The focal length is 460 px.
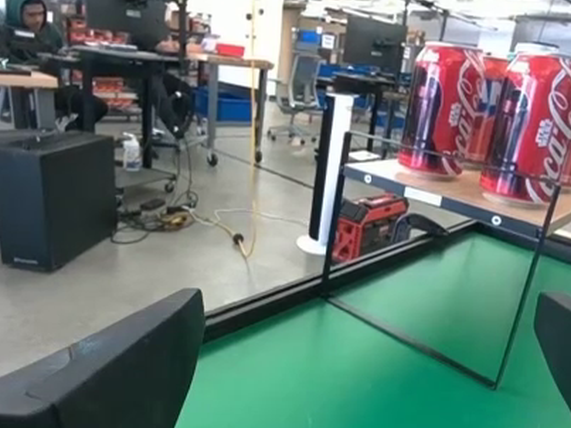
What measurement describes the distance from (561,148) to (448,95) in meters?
0.106

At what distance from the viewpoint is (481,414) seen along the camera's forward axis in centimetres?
32.7

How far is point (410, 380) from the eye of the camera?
359mm

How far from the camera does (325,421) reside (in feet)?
1.025

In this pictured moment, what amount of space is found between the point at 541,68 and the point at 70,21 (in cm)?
294.4

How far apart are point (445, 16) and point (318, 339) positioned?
413.0 cm

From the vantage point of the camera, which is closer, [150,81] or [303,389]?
[303,389]

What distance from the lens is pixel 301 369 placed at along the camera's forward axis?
1.194 ft

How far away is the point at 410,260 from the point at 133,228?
226.9cm

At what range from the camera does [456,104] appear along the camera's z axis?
405mm

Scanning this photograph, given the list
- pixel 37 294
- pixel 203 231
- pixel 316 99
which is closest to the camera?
pixel 37 294

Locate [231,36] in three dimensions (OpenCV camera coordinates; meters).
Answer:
(-0.473, -1.604, 4.263)

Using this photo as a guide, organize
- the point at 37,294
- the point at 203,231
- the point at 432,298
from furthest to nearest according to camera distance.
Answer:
the point at 203,231 → the point at 37,294 → the point at 432,298

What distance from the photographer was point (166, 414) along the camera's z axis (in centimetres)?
8.9

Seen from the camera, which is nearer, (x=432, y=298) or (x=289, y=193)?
(x=432, y=298)

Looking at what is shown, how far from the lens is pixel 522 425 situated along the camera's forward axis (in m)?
0.317

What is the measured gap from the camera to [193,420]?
308 mm

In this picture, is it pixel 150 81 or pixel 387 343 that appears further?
pixel 150 81

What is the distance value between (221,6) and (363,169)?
422.4 cm

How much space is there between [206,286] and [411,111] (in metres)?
1.772

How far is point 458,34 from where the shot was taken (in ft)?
13.137

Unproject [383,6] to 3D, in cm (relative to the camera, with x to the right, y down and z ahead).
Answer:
(87.7, -184.3, 406.2)

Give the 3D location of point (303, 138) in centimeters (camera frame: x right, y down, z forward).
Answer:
(20.5, -78.3, 481.2)
